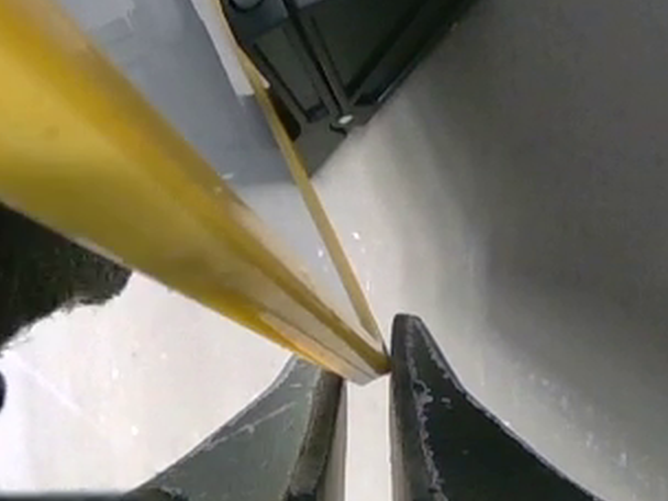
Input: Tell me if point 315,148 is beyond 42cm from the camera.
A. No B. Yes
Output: A
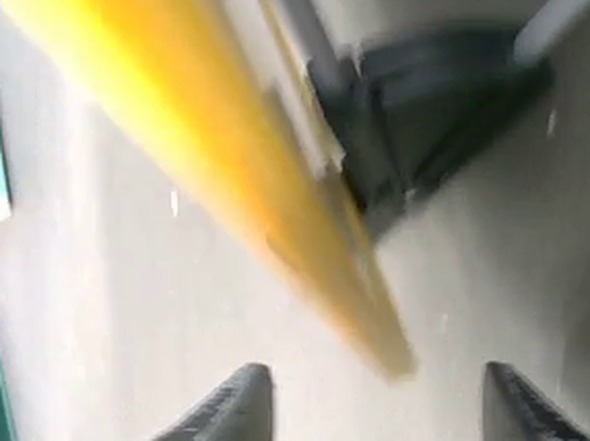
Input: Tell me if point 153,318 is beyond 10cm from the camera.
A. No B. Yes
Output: B
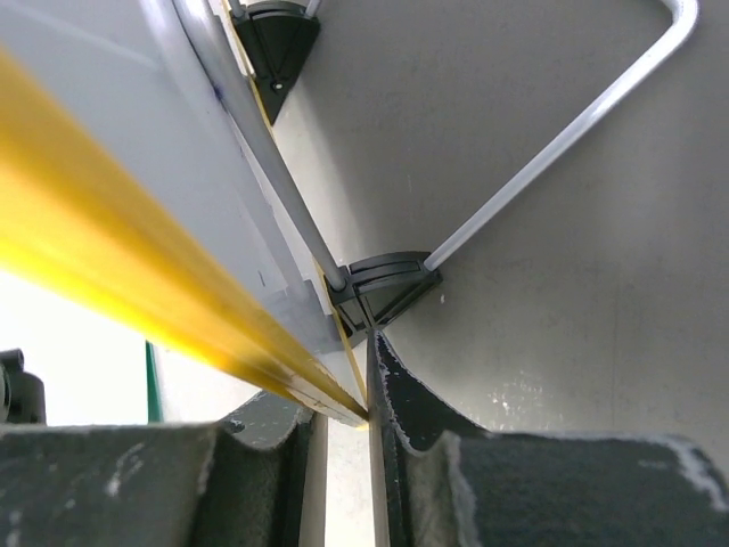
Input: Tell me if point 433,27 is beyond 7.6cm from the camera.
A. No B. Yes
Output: B
